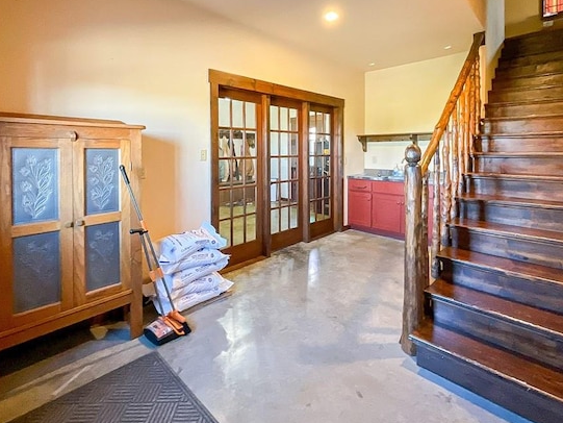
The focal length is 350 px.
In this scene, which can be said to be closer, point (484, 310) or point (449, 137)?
point (484, 310)

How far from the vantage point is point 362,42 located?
168 inches

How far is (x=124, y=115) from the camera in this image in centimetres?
289

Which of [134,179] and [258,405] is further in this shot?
[134,179]

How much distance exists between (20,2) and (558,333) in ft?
12.0

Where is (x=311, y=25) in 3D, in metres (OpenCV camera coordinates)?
(0.32, -1.97, 3.72)

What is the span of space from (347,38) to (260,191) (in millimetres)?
2063

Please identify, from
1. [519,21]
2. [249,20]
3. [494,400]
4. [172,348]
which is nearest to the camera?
[494,400]

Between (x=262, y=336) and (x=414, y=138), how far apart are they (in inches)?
158

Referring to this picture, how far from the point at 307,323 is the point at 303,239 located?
243 cm

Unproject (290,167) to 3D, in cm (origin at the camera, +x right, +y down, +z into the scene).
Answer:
(13, -61, 484)

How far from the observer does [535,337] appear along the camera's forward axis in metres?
1.79

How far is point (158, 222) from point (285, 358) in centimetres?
172

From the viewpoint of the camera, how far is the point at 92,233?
7.50ft

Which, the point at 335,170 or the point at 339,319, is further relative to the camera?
the point at 335,170

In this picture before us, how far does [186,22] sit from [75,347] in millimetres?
2845

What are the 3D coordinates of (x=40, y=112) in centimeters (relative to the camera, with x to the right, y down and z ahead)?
(-164, -68, 243)

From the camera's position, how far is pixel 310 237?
16.8 ft

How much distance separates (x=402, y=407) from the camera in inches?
70.5

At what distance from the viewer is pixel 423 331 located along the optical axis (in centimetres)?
210

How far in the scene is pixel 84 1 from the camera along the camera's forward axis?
2616 mm

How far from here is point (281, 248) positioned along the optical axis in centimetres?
473

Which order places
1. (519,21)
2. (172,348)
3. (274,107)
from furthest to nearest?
(519,21)
(274,107)
(172,348)
